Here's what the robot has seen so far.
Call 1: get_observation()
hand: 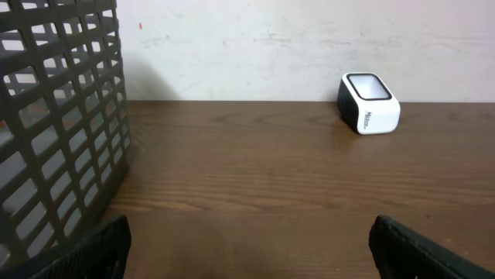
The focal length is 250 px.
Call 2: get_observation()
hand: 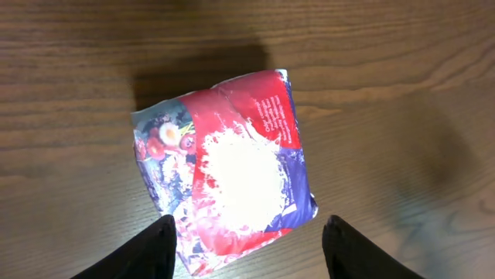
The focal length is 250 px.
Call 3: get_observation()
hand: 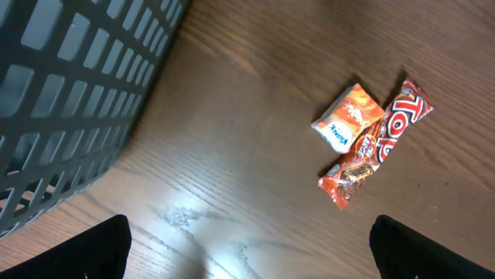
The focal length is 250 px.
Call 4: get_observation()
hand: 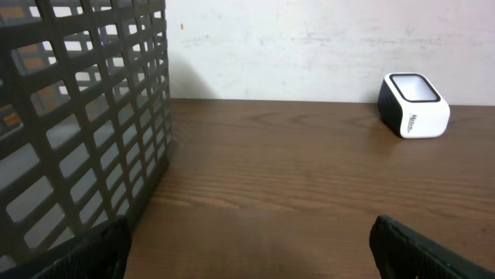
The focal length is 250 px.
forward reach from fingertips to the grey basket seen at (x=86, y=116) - 9.4 cm
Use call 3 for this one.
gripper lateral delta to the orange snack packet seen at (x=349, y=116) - 11.9 cm to the right
